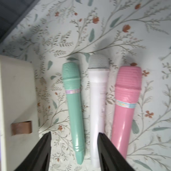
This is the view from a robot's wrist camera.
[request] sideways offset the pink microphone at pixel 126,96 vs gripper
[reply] right: 9.2 cm
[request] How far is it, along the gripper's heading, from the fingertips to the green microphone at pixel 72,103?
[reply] approximately 12.5 cm
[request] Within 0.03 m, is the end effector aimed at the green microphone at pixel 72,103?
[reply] nope
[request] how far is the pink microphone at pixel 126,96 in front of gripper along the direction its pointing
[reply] approximately 8.4 cm
